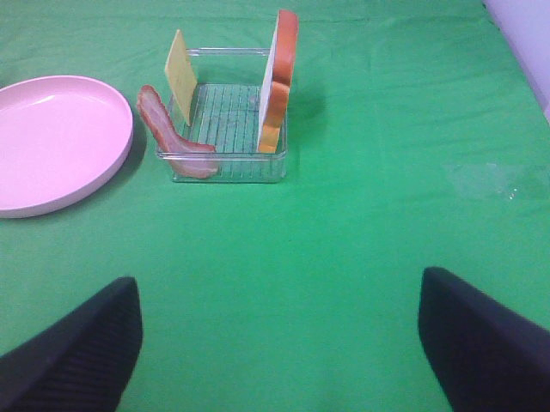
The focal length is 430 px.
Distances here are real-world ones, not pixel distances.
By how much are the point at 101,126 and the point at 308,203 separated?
10.26 inches

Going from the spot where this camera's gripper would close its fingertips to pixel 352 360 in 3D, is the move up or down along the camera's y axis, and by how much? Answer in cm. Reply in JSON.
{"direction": "down", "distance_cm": 10.3}

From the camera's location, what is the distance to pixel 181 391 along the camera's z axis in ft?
1.080

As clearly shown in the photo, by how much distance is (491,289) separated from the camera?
381 millimetres

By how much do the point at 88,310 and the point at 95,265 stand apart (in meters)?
0.330

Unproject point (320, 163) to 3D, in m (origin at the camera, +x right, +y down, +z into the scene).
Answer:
(0.051, -0.031, 0.481)

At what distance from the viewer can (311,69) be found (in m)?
0.594

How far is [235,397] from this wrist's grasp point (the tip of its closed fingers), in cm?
24.2

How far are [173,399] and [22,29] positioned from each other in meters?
0.610

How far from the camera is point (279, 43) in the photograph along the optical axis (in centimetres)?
40.9

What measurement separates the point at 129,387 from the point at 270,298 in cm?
12.9

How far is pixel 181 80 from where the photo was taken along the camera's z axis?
20.12 inches

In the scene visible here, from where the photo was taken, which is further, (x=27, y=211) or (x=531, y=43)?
(x=531, y=43)

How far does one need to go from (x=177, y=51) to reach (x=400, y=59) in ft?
1.014

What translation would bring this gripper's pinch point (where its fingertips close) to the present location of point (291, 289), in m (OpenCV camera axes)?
(0.015, 0.057, 0.261)

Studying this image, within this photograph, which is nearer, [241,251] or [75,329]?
[75,329]

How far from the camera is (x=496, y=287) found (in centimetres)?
38.3

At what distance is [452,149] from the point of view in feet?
1.619

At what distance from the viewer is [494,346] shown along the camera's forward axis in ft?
0.280

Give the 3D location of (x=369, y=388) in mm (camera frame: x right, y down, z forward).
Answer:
(72, 150, 329)

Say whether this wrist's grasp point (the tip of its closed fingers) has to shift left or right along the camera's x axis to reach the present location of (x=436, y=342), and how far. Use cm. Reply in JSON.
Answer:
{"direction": "right", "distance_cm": 4.1}

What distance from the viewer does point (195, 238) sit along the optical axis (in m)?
0.417

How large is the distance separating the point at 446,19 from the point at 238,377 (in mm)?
613

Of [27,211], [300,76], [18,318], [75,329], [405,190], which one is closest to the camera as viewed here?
[75,329]

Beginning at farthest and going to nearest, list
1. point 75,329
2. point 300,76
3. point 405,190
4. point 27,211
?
point 300,76
point 405,190
point 27,211
point 75,329

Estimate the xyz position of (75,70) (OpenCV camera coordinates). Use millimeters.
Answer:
(-273, -164, 594)

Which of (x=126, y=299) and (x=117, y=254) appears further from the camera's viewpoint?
(x=117, y=254)
